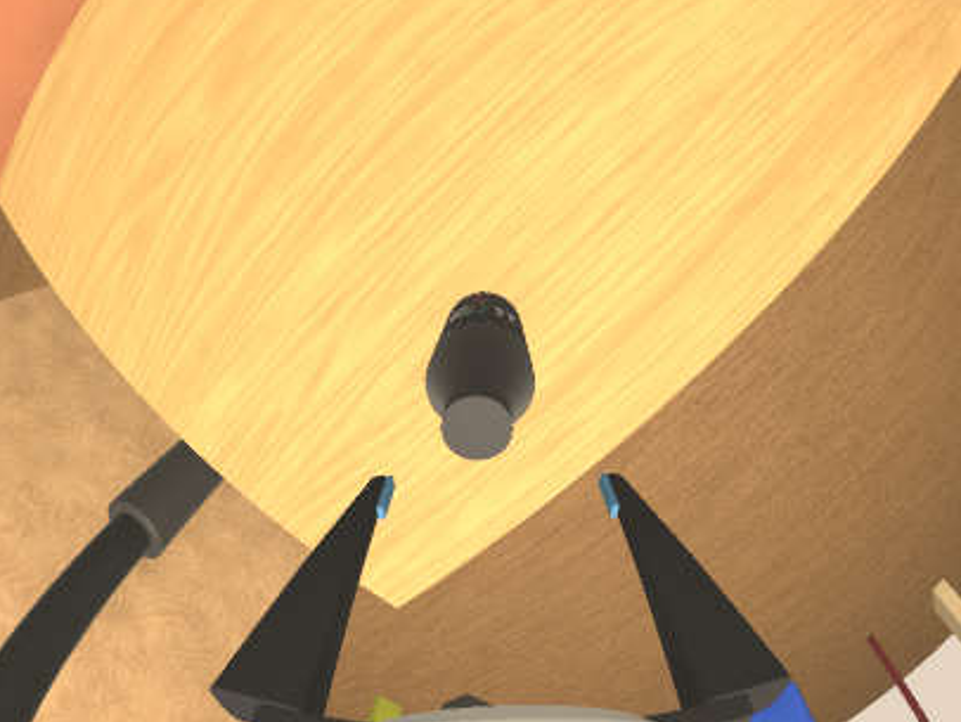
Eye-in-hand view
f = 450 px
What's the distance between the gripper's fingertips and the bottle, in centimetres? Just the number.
6.6

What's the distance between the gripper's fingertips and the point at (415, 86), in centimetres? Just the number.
28.0

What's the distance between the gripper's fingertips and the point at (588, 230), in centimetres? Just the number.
22.5

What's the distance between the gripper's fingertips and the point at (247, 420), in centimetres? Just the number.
31.1

